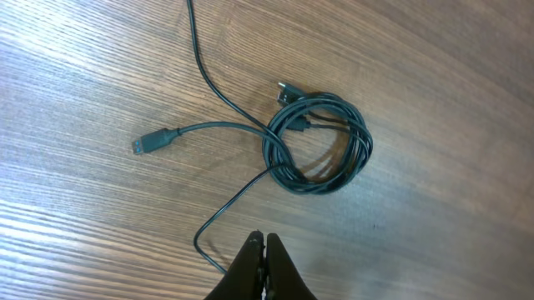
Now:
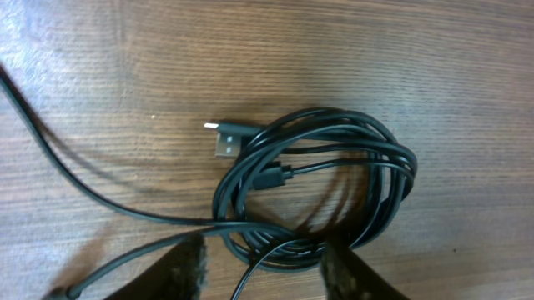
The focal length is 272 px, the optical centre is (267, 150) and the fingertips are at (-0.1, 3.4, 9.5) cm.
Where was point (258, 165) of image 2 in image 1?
[295, 113]
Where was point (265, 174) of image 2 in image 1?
[297, 121]
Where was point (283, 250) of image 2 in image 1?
[286, 173]
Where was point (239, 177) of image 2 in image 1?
[285, 116]
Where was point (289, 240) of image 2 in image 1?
[290, 167]
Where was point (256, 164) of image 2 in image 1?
[295, 112]
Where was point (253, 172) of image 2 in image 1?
[292, 116]
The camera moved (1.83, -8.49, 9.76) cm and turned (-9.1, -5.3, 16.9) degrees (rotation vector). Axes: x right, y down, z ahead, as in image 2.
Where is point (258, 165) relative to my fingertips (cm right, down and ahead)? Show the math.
Match in image 1: (295, 113)
Lens distortion: small
Corrected for the turn = (295, 113) rotated by (9.1, 5.3, -16.9) degrees = (303, 57)
Disparity in y = 57 − 165 = -108 px
Pixels from centre = 57 − 150 = -93 px
Depth = (focal length × move down − pixels from centre × move ahead) ÷ disparity = (272 × (-8.49) − (-93) × 9.76) ÷ (-108) = (-2309.28 − (-907.68)) ÷ (-108) = -1401.6 ÷ (-108) = 13.0 cm
Right of the camera = (x − centre x) × depth ÷ focal length = (258 − 267) × 13.0 ÷ 272 = -0.4 cm
Down from the camera = (y − centre y) × depth ÷ focal length = (165 − 150) × 13.0 ÷ 272 = 0.7 cm
Offset = (right, down, depth) − fingertips = (-0.4, 0.7, 13.0) − (-0.1, 3.4, 9.5) = (-0.3, -2.7, 3.5) cm
Between the fingers? no
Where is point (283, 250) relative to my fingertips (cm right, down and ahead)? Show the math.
Match in image 1: (286, 173)
Lens distortion: small
Corrected for the turn = (286, 173) rotated by (9.1, 5.3, -16.9) degrees = (311, 120)
Disparity in y = 120 − 250 = -130 px
Pixels from centre = 120 − 150 = -30 px
Depth = (focal length × move down − pixels from centre × move ahead) ÷ disparity = (272 × (-8.49) − (-30) × 9.76) ÷ (-130) = (-2309.28 − (-292.8)) ÷ (-130) = -2016.48 ÷ (-130) = 15.5 cm
Right of the camera = (x − centre x) × depth ÷ focal length = (283 − 267) × 15.5 ÷ 272 = 0.9 cm
Down from the camera = (y − centre y) × depth ÷ focal length = (250 − 150) × 15.5 ÷ 272 = 5.7 cm
Offset = (right, down, depth) − fingertips = (0.9, 5.7, 15.5) − (-0.1, 3.4, 9.5) = (1.0, 2.3, 6.0) cm
Between the fingers? no
